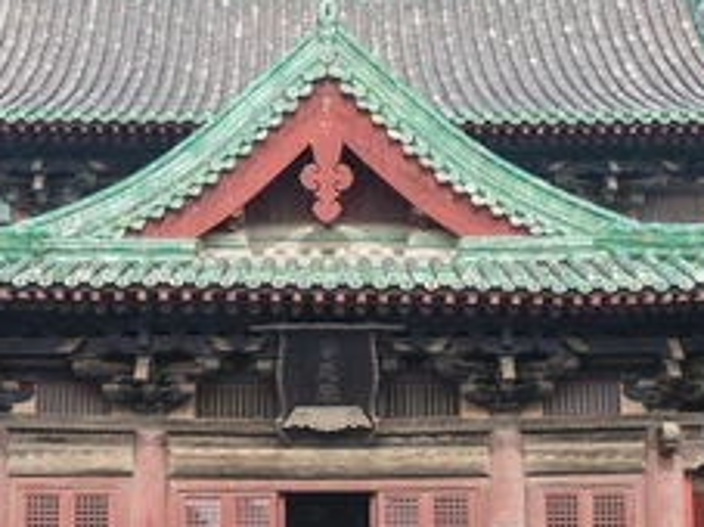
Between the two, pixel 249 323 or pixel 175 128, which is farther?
pixel 175 128

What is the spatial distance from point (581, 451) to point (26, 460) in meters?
6.41

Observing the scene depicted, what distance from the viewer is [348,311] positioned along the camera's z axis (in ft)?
58.1

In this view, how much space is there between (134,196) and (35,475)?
341cm

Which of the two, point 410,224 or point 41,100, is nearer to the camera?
point 410,224

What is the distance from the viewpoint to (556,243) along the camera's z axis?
60.3ft

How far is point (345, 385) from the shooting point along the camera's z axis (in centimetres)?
1828

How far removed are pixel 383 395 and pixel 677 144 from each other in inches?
236

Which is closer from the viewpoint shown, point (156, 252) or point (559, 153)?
point (156, 252)

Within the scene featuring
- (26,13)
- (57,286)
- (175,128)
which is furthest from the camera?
(26,13)

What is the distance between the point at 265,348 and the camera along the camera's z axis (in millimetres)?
18422

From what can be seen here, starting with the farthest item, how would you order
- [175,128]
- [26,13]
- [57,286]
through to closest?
[26,13], [175,128], [57,286]

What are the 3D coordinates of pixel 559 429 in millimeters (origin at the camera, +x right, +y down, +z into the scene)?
(2404, 1921, 18640)

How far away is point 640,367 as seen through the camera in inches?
736

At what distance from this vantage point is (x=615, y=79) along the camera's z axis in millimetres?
24313

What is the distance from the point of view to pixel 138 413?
61.0ft

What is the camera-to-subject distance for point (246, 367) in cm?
1868

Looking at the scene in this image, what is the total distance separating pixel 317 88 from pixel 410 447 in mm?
4308

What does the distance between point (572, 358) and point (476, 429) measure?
4.57 ft

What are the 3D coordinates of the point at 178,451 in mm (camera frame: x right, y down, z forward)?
(-2011, 2173, 18593)

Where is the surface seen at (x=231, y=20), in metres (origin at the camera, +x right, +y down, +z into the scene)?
(-2.01, -4.04, 26.90)

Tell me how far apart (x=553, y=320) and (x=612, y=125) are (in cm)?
432

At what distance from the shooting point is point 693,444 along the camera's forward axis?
1861 cm
